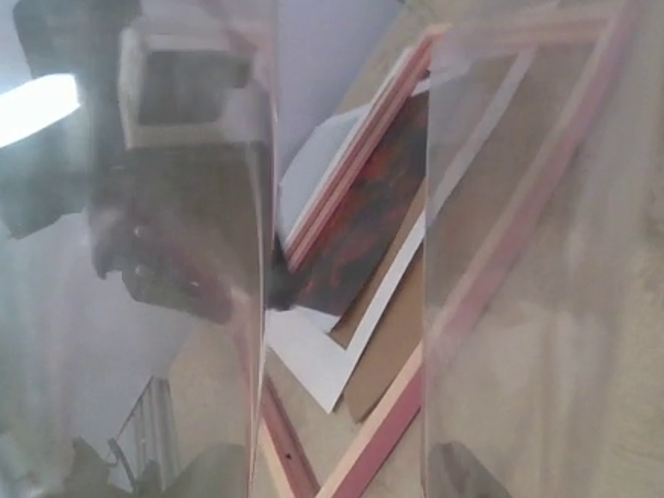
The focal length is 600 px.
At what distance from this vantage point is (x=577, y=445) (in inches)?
11.79

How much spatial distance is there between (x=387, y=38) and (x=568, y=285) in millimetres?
608

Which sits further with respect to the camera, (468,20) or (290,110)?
(290,110)

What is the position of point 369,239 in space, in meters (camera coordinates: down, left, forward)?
(-0.009, -0.036, 0.584)

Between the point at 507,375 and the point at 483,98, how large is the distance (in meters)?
0.291

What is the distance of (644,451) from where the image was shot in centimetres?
26.8

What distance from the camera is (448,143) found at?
1.836 feet

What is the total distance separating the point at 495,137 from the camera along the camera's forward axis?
50.1 centimetres

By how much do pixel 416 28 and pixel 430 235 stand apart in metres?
0.400

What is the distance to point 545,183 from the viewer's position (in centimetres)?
42.2

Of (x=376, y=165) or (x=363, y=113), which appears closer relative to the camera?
(x=376, y=165)

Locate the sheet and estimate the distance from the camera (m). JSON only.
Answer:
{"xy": [460, 232], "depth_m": 0.472}

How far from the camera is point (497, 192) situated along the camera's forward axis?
1.513ft

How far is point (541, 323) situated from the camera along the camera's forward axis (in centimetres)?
36.1

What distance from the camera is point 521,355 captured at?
0.360 metres

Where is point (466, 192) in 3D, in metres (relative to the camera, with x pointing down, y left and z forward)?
(-0.046, -0.111, 0.494)

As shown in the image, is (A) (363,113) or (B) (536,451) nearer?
(B) (536,451)

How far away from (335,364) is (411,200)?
0.169 meters
